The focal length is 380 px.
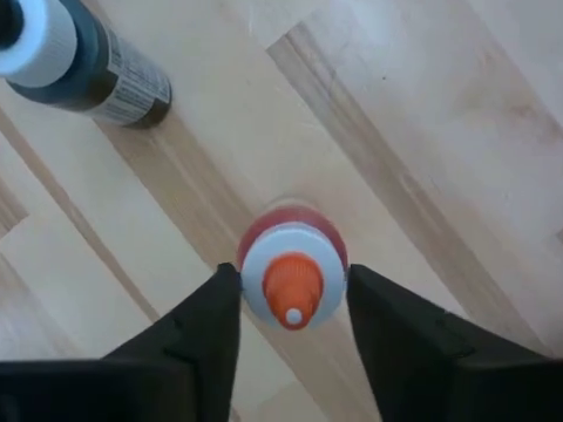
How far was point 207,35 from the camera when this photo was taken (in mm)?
187

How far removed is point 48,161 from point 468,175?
0.215 meters

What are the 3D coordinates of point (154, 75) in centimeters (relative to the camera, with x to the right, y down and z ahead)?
(-5.7, -6.1, 16.8)

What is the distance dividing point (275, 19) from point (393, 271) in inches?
5.44

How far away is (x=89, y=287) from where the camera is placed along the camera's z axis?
0.201 metres

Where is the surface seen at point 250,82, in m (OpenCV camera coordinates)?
(-0.016, -0.064, 0.189)

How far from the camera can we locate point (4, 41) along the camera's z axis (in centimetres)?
9.2

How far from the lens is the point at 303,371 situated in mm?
202

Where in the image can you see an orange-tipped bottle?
[291, 281]

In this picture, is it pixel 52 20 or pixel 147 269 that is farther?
pixel 147 269

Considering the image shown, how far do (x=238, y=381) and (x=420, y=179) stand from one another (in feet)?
0.464

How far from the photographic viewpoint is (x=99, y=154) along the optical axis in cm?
19.3

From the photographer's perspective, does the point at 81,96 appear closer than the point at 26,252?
Yes

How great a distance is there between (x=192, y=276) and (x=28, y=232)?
0.307 feet

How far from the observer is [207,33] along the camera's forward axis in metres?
0.187

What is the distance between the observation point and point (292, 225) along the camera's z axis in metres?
0.098

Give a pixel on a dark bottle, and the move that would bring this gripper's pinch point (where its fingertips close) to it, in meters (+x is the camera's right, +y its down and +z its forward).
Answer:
[58, 59], offset (-0.066, -0.062, -0.007)

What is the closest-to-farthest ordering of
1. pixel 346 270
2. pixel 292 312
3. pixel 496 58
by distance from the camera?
pixel 292 312, pixel 346 270, pixel 496 58

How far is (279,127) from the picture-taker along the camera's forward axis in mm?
191
